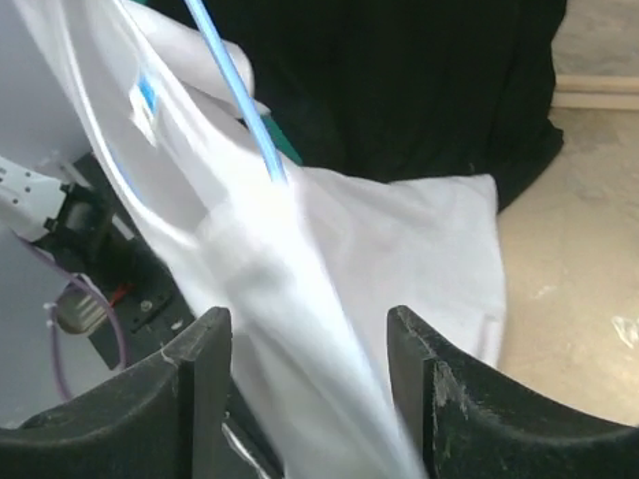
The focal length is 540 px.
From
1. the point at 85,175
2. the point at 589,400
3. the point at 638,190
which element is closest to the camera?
the point at 589,400

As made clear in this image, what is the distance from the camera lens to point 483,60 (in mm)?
590

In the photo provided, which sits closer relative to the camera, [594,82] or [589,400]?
[589,400]

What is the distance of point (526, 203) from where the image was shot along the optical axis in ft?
2.00

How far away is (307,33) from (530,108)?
313mm

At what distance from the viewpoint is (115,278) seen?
68.2 centimetres

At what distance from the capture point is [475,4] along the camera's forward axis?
1.785ft

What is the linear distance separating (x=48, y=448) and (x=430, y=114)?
593mm

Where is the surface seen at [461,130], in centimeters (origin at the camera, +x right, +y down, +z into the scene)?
(16.3, -12.5, 62.3)

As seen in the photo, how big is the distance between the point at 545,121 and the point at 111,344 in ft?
1.93

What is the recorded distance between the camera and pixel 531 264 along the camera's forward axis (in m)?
0.57

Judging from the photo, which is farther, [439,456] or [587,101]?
[587,101]

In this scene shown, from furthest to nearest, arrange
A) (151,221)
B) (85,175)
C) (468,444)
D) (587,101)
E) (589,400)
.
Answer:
(85,175) > (587,101) > (589,400) > (151,221) > (468,444)

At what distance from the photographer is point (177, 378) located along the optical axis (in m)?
0.09

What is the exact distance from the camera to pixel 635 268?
540 mm

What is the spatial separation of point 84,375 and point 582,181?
0.63 m

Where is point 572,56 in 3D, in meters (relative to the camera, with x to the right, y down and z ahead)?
(0.326, -0.235, 0.699)

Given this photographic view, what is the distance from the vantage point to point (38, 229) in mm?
576

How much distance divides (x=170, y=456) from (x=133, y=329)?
24.31 inches

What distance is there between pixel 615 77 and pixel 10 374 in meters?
0.82

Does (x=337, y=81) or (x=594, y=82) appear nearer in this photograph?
(x=337, y=81)

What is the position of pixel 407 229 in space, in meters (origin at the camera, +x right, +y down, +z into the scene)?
(0.095, -0.011, 0.591)

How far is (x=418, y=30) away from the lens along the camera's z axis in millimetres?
514
